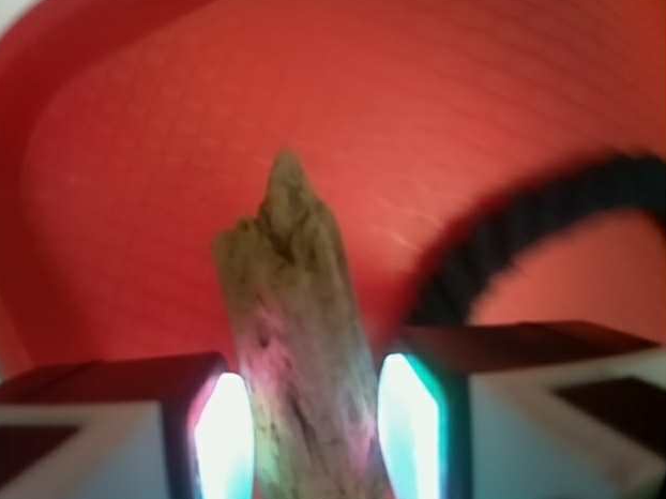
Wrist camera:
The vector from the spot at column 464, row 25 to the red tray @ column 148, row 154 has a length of 9.7 cm.
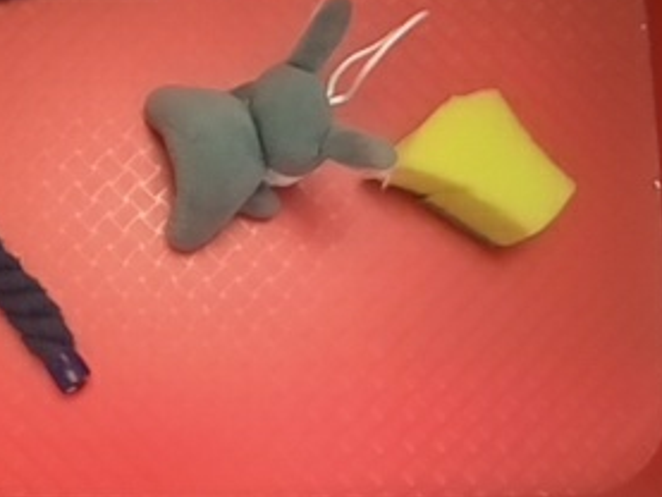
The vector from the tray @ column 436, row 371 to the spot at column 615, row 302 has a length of 7.3 cm.
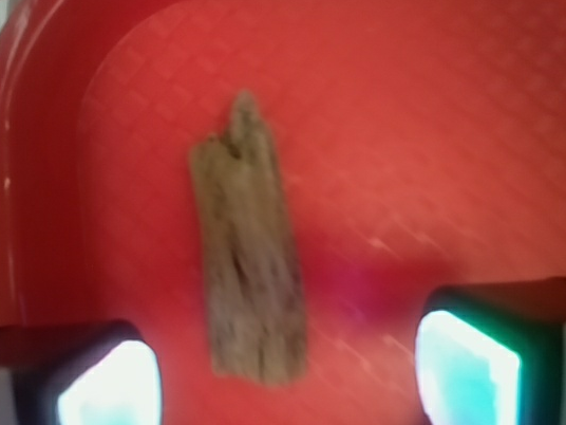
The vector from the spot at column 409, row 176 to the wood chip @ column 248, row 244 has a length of 4.4 cm.
